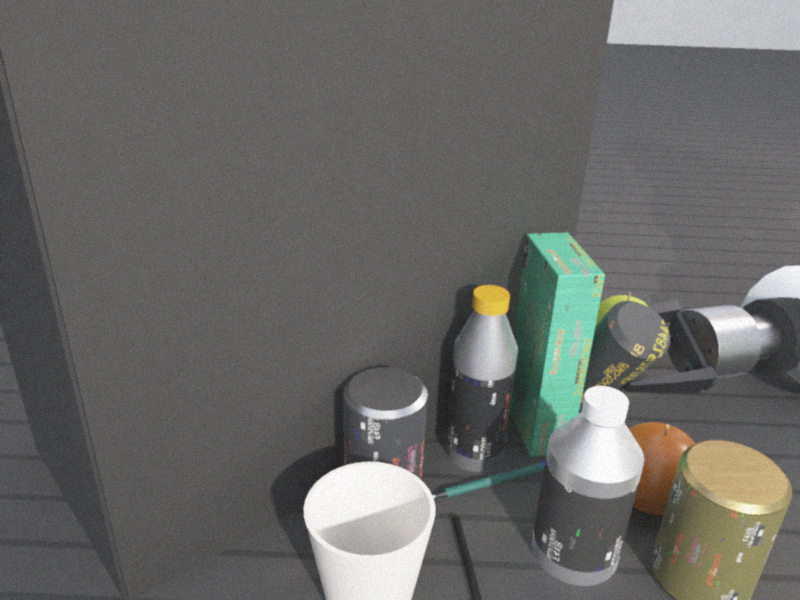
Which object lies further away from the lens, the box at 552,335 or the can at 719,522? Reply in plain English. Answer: Of the pair the box at 552,335 and the can at 719,522, the one farther out is the box.
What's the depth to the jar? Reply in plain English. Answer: The camera is separated from the jar by 60.7 cm.
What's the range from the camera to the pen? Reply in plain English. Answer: The distance between the lens and the pen is 62.8 cm.
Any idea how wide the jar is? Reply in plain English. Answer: Width-wise, the jar comes in at 5.6 cm.
